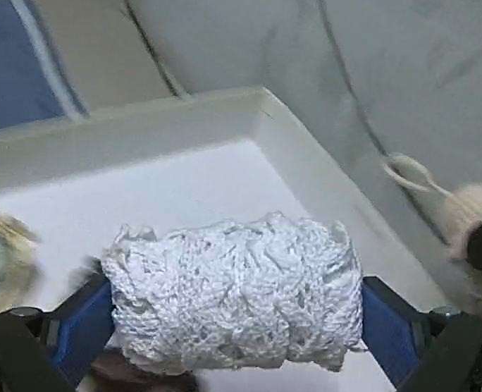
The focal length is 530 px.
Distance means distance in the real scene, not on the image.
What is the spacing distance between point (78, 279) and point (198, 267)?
187 millimetres

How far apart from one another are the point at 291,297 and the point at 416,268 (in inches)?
7.86

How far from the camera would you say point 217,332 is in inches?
5.23

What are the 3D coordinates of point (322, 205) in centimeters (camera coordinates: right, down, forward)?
(5.8, 0.7, 37.1)

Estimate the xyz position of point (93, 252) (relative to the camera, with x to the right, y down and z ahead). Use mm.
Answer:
(-90, 35, 314)

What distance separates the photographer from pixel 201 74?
43.8 centimetres

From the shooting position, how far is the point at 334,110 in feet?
1.232

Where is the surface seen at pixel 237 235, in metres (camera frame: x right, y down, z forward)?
(-0.001, 0.011, 0.143)

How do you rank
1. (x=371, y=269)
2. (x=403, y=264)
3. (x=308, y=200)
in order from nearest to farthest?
(x=403, y=264), (x=371, y=269), (x=308, y=200)

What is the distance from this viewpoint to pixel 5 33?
0.435m

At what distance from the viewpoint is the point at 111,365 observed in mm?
231

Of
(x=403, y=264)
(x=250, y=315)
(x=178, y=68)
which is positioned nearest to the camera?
(x=250, y=315)

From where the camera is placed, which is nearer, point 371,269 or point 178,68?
point 371,269

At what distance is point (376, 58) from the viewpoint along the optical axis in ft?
1.211

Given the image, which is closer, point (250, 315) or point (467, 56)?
point (250, 315)

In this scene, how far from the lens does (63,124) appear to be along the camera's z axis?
0.319 meters

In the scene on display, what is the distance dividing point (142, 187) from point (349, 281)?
24.7 cm

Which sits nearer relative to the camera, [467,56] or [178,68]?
[467,56]

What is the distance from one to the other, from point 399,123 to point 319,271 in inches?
9.36

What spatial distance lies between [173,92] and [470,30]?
0.883 feet

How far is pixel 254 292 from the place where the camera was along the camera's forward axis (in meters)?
0.133

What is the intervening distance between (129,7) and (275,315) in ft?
1.692

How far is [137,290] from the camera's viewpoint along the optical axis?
0.133 m
